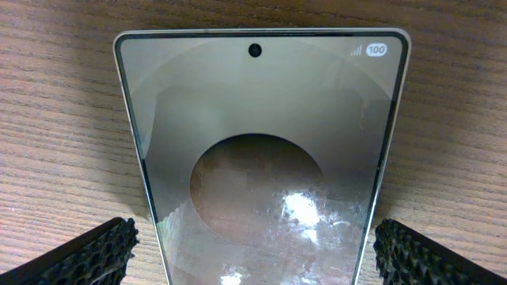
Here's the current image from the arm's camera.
Q1. depth of the phone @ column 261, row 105
Measure in cm. Answer in JSON.
A1. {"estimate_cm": 7.3}

Q2. Compute the x-y correction (end-effector frame, no approach) needed to point the gripper at the phone. Measure in cm. Answer in JSON. Use signs: + is left and down.
A2. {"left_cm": -0.3, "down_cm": -4.9}

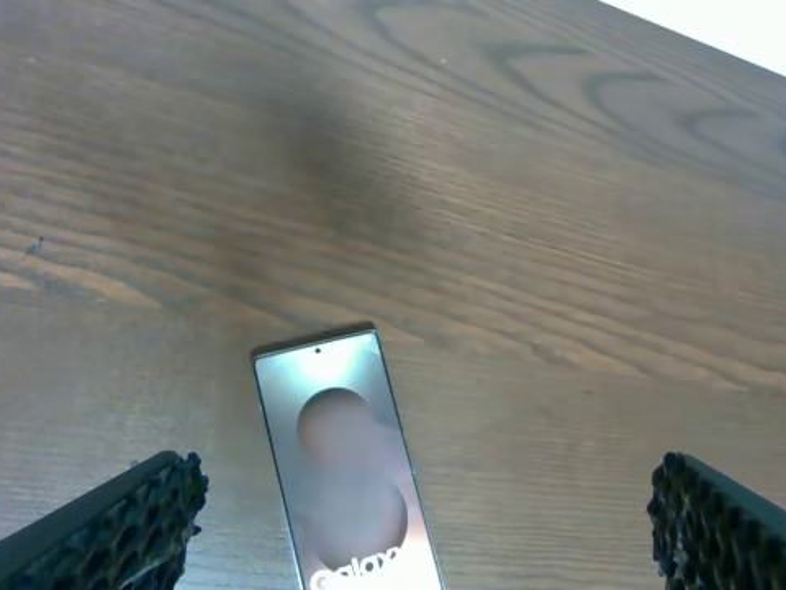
Q3. depth of the phone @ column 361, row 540
Measure in cm. Answer in JSON.
A3. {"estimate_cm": 30.1}

Q4. Compute the x-y correction (end-effector frame, no approach) needed to point the gripper at the phone. Measure in cm. Answer in JSON. Positive means left and down.
A4. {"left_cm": 3.8, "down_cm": 18.5}

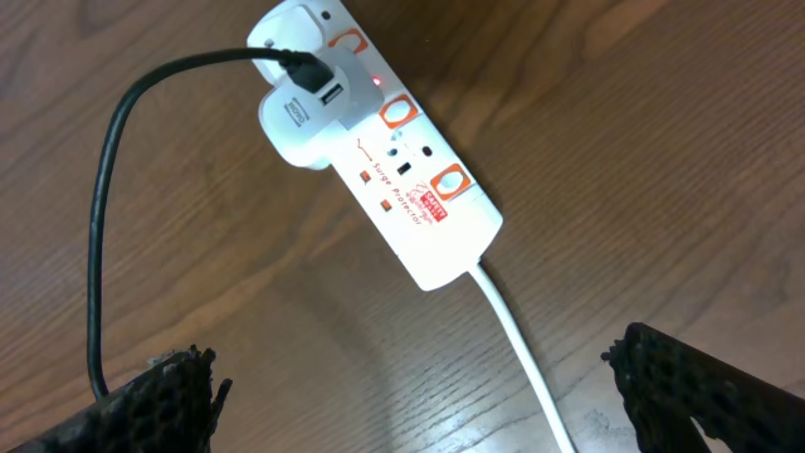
Q5. depth of the white power strip @ column 356, row 127
Measure in cm. Answer in JSON.
A5. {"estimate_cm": 23.3}

Q6. Compute the x-y correction (end-effector frame, no approach) needed to point the gripper at the white power strip @ column 356, row 127. Measure in cm. Answer in JSON. Count left and down as positive.
A6. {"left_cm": 2.5, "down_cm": -2.5}

